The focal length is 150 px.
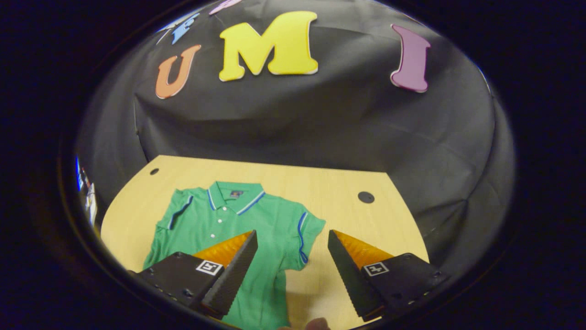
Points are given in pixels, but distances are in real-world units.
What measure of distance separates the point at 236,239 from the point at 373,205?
1.222 feet

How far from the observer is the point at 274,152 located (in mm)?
532

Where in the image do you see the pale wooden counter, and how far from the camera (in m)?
(348, 184), 0.440 m

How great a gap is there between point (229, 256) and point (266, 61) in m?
0.504

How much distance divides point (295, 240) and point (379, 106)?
470 millimetres

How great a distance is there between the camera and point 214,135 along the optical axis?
0.516 meters

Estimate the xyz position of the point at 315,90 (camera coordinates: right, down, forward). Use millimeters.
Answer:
(62, -255, 364)

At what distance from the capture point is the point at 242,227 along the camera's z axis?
286 mm

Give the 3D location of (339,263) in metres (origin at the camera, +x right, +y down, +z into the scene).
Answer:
(0.041, 0.095, 0.101)

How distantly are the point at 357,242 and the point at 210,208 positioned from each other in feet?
1.139

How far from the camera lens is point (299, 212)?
34.1 centimetres

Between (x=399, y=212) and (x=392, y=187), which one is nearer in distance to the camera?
(x=399, y=212)

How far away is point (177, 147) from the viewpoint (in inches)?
23.39

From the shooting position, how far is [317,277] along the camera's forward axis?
201 millimetres

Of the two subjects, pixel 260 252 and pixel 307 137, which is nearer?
pixel 260 252

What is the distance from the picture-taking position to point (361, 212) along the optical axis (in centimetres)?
33.9

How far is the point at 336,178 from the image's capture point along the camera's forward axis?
18.13 inches

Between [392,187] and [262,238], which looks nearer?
[262,238]
